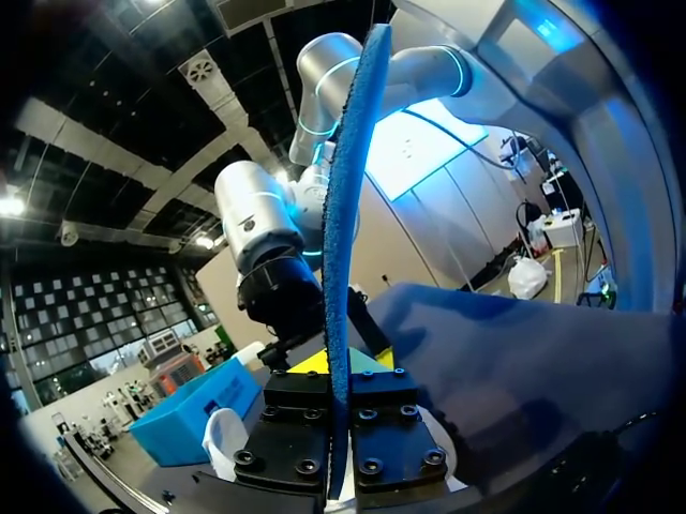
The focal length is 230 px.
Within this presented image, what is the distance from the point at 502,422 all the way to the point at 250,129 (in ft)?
23.42

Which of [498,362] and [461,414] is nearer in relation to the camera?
[461,414]

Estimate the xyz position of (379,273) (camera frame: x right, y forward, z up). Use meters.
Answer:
(0.360, 2.094, -0.105)

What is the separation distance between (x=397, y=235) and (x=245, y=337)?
2039 millimetres

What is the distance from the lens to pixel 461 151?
1423 millimetres

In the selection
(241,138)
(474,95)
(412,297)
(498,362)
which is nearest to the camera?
(498,362)

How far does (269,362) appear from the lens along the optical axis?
0.728 ft

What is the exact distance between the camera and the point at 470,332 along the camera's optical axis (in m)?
0.31

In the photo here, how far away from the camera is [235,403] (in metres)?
0.47

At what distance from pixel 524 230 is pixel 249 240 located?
8.275 ft

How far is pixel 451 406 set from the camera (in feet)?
0.65

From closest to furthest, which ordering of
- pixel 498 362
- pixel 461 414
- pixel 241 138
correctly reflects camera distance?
pixel 461 414, pixel 498 362, pixel 241 138

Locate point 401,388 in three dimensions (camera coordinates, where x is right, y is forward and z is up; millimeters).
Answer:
(22, 71, -46)

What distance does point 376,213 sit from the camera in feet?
6.82

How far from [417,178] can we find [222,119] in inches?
224.69

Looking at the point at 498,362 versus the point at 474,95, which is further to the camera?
the point at 474,95

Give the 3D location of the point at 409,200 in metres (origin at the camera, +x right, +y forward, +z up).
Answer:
(0.664, 2.069, 0.597)

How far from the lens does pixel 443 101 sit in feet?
1.30

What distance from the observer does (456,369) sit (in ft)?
0.84

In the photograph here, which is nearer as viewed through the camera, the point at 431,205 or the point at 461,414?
the point at 461,414

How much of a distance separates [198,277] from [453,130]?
311.1 cm

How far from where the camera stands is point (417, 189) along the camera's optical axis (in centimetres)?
207.0

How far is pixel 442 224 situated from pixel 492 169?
1005mm
